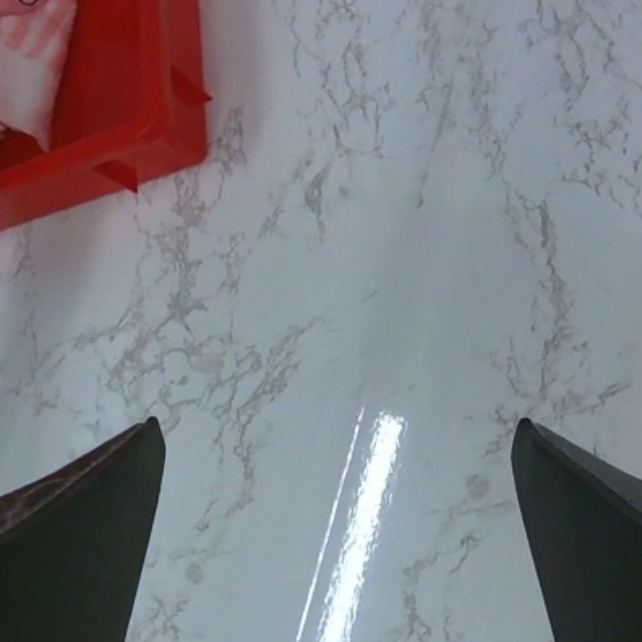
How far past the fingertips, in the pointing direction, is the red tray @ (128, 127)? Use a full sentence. Only counting the approach direction, the red tray @ (128, 127) is forward of the fingertip plane by 27.2 centimetres.
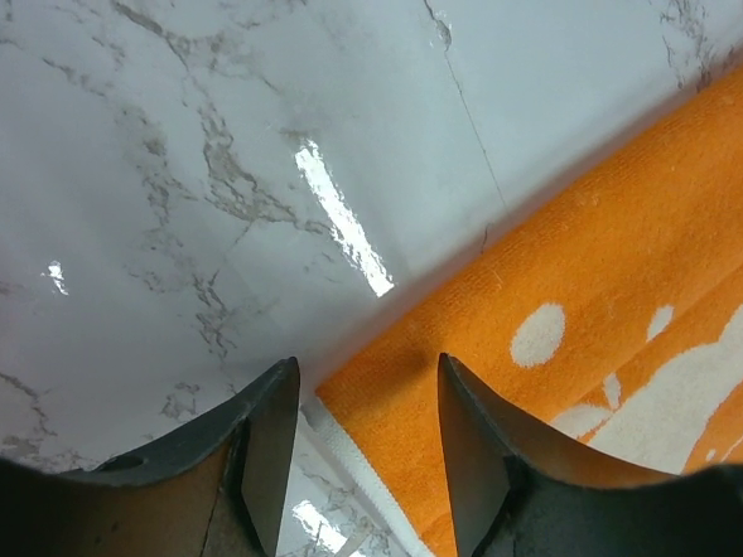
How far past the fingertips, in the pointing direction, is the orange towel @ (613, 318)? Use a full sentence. Only counting the approach direction, the orange towel @ (613, 318) is forward of the fingertip plane by 3.8 centimetres.
